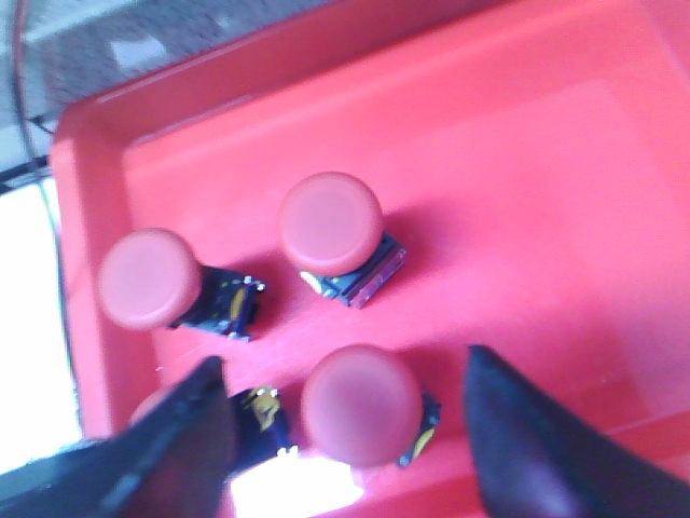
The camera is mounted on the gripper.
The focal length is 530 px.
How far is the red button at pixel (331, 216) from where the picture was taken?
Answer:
186 mm from the camera.
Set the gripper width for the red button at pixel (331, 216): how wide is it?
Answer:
It's about 37 mm across.
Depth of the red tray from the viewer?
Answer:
Around 262 mm.
